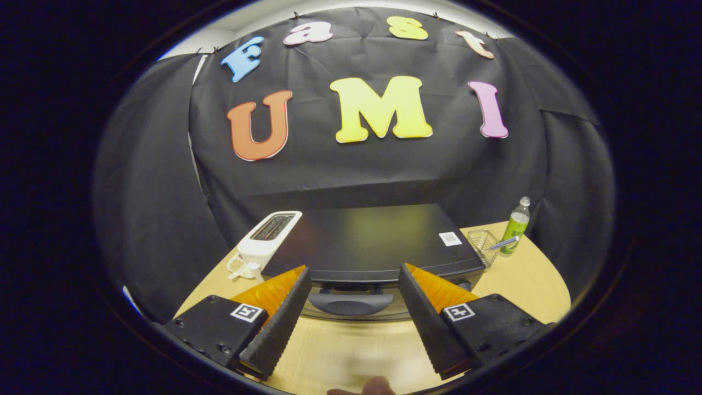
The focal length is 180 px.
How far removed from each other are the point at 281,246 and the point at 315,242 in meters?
0.063

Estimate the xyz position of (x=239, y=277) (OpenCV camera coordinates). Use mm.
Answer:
(-349, 265, 393)

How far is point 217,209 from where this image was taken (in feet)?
2.193

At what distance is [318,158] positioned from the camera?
587 mm

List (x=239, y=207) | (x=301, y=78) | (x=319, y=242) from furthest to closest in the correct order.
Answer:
1. (x=239, y=207)
2. (x=301, y=78)
3. (x=319, y=242)

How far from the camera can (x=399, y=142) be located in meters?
0.559

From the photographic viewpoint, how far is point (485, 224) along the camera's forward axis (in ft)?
2.127

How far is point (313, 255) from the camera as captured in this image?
25.5 cm

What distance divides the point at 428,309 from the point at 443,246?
0.644 ft

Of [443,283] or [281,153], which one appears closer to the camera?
[443,283]

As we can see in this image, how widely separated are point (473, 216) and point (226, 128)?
3.826ft

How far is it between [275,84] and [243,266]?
76.1 centimetres

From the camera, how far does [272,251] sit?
0.987ft

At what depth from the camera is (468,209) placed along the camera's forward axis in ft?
2.055

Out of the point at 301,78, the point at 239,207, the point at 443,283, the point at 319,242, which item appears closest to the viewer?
the point at 443,283

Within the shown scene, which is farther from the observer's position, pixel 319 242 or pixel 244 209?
pixel 244 209

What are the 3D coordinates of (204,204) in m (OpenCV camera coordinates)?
(-0.758, 0.023, 0.637)

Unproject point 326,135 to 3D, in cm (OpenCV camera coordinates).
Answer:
(-10.3, -25.3, 56.3)

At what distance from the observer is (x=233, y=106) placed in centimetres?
51.4

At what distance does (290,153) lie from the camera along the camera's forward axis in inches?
22.99

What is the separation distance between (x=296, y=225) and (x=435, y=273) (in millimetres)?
286

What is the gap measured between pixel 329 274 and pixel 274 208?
53.2 cm

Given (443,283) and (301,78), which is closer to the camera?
(443,283)
